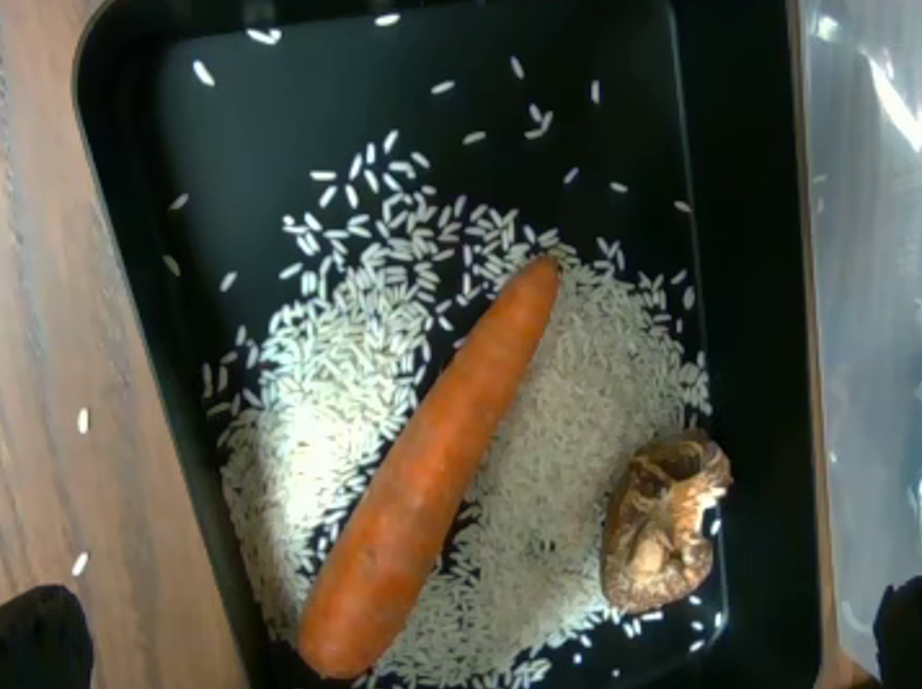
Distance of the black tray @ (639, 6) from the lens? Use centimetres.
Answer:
It's about 25.8 centimetres away.
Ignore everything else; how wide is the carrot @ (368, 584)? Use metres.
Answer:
It measures about 0.024 metres.
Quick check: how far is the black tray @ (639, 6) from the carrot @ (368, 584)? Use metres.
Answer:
It comes to 0.189 metres.
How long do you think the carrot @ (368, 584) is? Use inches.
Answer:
Probably 5.1 inches.
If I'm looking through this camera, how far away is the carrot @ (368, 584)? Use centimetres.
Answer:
I'd say 23.0 centimetres.
